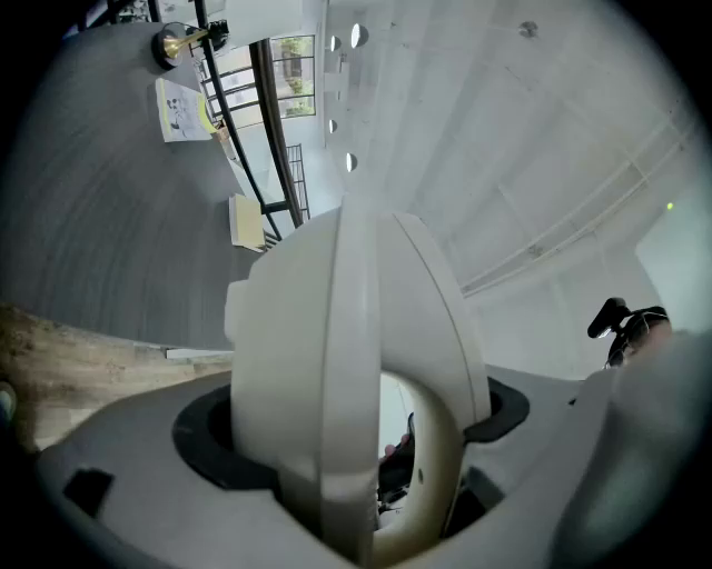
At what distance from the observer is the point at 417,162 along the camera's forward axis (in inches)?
131.73

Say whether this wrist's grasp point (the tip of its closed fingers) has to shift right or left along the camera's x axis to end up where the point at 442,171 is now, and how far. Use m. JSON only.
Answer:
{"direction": "right", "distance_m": 1.697}

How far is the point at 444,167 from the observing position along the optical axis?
270.3cm

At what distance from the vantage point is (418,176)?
3.476m

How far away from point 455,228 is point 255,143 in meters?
7.100

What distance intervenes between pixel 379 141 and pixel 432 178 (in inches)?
97.33

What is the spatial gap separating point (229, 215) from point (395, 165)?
4.902 m

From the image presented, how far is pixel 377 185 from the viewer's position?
17.196ft

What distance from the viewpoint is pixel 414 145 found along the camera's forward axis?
10.485 ft

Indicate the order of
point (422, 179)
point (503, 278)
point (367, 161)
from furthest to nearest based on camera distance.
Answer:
point (367, 161)
point (422, 179)
point (503, 278)

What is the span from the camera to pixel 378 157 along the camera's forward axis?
14.959ft

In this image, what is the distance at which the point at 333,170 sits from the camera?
5611mm

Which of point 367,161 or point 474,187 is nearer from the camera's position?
point 474,187

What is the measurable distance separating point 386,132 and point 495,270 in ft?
15.010

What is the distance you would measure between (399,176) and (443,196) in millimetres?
1734

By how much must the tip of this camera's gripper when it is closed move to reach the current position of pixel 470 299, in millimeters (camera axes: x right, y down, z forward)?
(2016, 243, 2571)

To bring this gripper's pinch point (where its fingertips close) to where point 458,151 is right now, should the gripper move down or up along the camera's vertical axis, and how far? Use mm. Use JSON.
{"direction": "up", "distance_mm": 2394}

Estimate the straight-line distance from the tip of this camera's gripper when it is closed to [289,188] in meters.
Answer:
1.154

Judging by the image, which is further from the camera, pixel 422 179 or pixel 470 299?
pixel 422 179

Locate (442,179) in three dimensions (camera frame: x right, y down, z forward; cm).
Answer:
(172.1, -210.1, 287.6)

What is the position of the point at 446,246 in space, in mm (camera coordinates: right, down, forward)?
(1884, -778, 3254)

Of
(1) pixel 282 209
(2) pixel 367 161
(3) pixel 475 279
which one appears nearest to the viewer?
(1) pixel 282 209

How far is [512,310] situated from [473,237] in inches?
54.37

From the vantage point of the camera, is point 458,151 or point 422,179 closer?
point 458,151

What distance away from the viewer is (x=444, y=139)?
242.5 centimetres

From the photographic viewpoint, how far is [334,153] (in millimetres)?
5733

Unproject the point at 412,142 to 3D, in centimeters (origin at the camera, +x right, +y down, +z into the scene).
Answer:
(131.9, -336.6, 323.0)
